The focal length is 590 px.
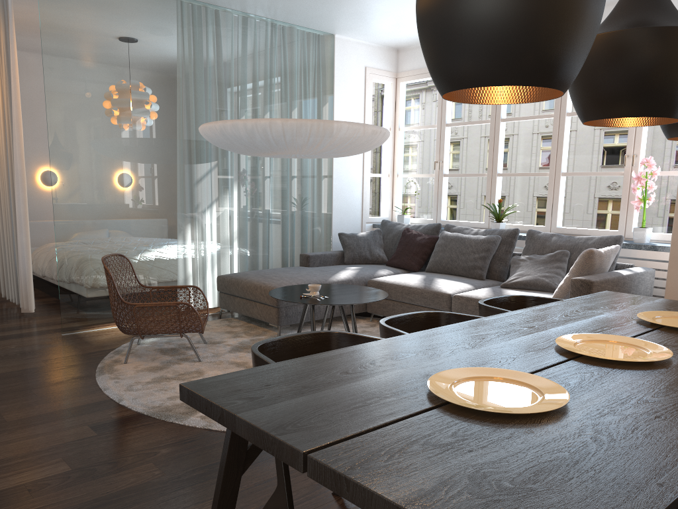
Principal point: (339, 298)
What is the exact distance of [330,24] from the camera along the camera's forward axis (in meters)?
5.74

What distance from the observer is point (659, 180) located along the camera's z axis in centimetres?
5311

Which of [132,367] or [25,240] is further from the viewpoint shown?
[25,240]

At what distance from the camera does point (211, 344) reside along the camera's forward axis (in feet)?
14.8

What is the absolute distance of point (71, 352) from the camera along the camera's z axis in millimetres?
4264

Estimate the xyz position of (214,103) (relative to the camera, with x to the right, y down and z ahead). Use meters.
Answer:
(-1.13, -1.78, 5.33)

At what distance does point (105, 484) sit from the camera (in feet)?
7.82

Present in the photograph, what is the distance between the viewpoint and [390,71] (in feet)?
21.9

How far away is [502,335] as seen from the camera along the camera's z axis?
2.14 metres

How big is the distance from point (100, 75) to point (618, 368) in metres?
4.44

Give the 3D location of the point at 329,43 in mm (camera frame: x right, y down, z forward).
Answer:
(-100, -2646, 6077)

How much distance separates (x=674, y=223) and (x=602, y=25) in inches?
102

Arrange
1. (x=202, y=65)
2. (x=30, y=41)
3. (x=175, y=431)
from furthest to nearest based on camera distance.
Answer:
(x=30, y=41), (x=202, y=65), (x=175, y=431)

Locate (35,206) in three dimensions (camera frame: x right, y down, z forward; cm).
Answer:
(-387, -117, 747)

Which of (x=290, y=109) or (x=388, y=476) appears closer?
(x=388, y=476)

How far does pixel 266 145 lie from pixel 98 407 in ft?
6.68

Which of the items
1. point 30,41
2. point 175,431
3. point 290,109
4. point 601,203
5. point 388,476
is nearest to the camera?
point 388,476

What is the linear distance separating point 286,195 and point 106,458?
386cm

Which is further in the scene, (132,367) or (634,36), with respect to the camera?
(132,367)

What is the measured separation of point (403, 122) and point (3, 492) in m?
43.2

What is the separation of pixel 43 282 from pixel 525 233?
5248mm

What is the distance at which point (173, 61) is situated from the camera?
5.02 m

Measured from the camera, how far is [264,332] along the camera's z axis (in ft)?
16.1
